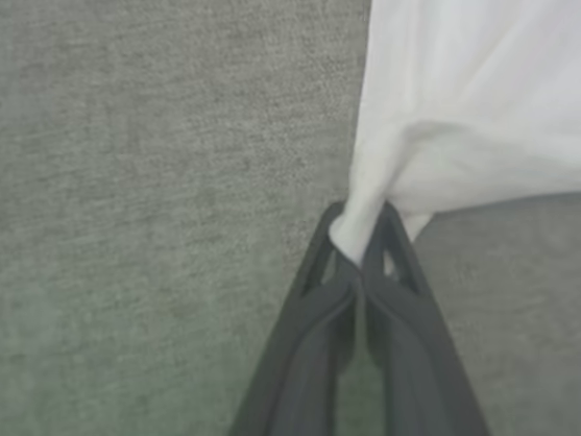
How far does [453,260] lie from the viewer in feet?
0.35

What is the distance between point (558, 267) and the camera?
0.348ft

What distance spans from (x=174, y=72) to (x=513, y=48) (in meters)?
0.08

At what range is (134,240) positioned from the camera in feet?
0.38

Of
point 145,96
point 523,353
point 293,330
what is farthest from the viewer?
point 145,96

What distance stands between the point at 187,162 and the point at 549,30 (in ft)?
0.30

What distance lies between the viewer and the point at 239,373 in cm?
10.7

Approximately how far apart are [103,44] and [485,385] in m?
0.12

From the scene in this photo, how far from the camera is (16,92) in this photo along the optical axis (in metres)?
0.13

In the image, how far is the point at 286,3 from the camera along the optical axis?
0.13 meters

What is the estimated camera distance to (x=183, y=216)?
0.378 ft

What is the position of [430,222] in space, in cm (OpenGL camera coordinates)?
(3.1, -0.1, -11.0)

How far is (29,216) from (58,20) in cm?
5.0

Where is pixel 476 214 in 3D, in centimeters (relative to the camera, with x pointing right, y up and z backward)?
(4.1, 0.1, -11.0)

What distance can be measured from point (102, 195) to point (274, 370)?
2.66 inches

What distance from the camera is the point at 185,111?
0.399ft

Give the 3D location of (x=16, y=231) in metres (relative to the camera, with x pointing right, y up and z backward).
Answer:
(-0.057, -0.002, -0.118)

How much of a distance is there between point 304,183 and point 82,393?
60 millimetres

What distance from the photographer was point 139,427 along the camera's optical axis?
0.11m

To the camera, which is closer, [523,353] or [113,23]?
[523,353]

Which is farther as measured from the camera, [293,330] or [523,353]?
[523,353]

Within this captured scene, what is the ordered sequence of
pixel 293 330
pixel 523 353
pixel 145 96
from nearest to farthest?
pixel 293 330, pixel 523 353, pixel 145 96

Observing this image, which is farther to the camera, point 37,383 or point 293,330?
point 37,383
